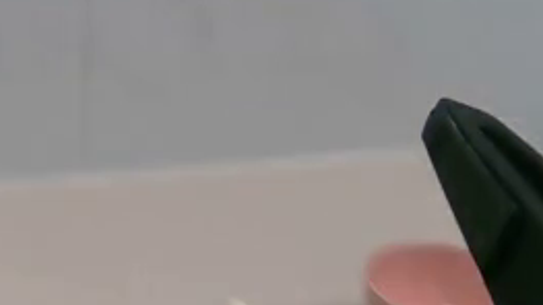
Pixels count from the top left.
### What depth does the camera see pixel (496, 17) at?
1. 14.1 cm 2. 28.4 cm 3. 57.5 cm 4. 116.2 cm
4.

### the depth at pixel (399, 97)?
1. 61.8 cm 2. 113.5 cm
2.

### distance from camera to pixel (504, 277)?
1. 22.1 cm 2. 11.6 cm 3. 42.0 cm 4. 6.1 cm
2.

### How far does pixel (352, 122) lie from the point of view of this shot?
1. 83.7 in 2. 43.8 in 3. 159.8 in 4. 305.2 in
2.

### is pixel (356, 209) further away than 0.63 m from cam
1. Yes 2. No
1.

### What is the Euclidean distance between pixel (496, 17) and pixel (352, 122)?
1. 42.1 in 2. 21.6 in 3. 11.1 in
3.

